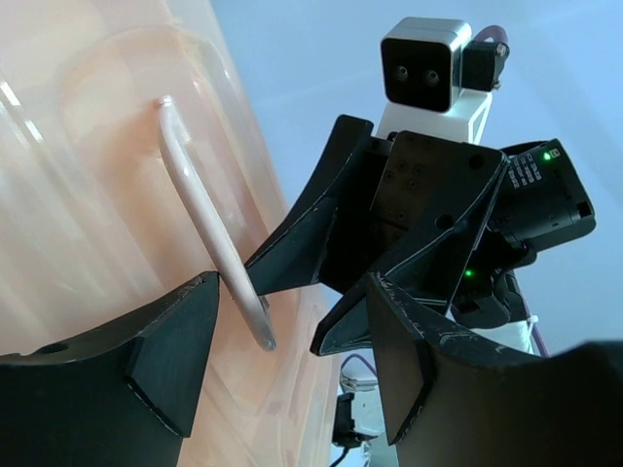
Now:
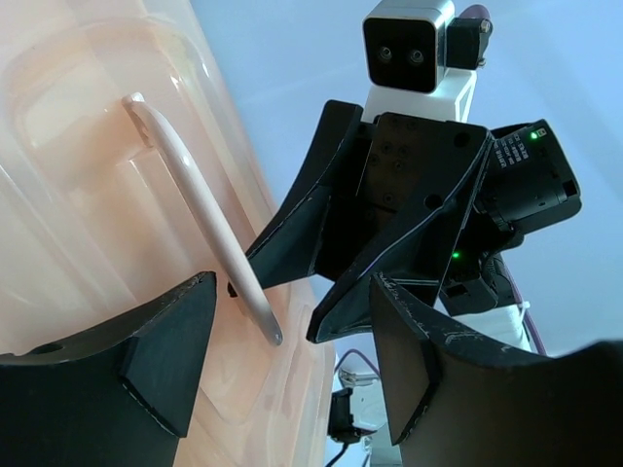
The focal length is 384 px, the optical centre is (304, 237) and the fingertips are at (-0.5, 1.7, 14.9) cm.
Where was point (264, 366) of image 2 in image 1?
[272, 366]
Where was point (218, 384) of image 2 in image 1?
[233, 377]
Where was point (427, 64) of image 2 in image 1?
[443, 85]
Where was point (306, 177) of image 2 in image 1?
[314, 188]
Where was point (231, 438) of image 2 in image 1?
[244, 428]
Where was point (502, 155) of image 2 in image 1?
[515, 175]
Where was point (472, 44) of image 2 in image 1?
[487, 67]
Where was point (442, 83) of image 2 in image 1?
[457, 103]
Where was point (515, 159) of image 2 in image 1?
[528, 180]
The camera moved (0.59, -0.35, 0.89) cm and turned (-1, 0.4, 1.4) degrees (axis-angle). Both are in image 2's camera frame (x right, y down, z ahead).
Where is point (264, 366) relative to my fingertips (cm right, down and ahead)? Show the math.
Match in image 1: (272, 366)
Lens distortion: small, but there's too little parallax to triangulate reliably
Depth by eye ~ 21.9 cm
Right of the camera = (x - centre x) * depth / focal length = (264 - 304) * 21.9 / 384 = -2.3 cm
Down from the camera = (y - centre y) * depth / focal length = (366 - 237) * 21.9 / 384 = 7.4 cm
From the fingertips = (right, down, depth) - fingertips = (-2.3, 7.4, 21.9) - (-0.5, 1.7, 14.9) = (-1.8, 5.7, 7.0) cm
Between the fingers? no
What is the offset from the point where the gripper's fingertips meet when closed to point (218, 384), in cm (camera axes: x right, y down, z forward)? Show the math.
Match in image 1: (233, 377)
Lens distortion: small
Without the rotation = (233, 377) rotated by (1, -0.4, -1.4) degrees = (234, 371)
Parallax in x = 234 - 218 = 16 px
Pixels from centre = 234 - 304 = -70 px
Depth = (focal length * move right - pixels from centre * move ahead) / parallax = (384 * 0.59 - (-70) * 0.89) / 16 = (226.56 - (-62.3)) / 16 = 288.86 / 16 = 18.1 cm
Right of the camera = (x - centre x) * depth / focal length = (218 - 304) * 18.1 / 384 = -4.1 cm
Down from the camera = (y - centre y) * depth / focal length = (384 - 237) * 18.1 / 384 = 6.9 cm
From the fingertips = (right, down, depth) - fingertips = (-4.1, 6.9, 18.1) - (-0.5, 1.7, 14.9) = (-3.6, 5.2, 3.2) cm
Between the fingers? no
